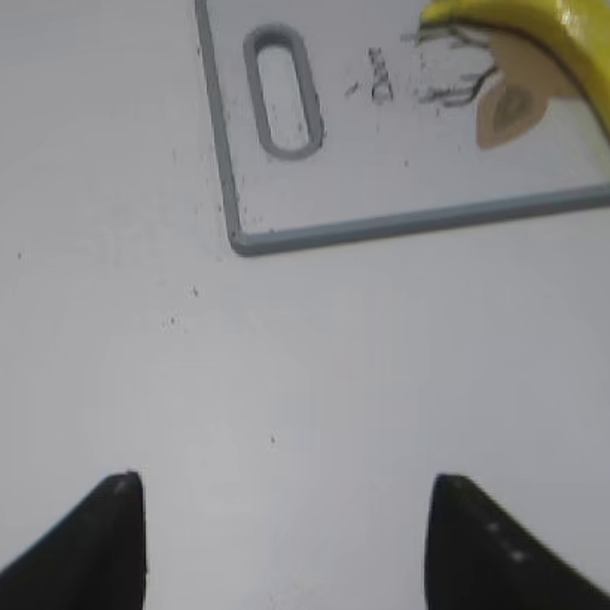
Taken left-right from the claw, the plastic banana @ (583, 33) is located 0.181m to the right.
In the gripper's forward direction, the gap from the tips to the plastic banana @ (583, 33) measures 0.375m.
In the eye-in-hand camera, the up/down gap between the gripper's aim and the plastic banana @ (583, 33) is 0.088m up.
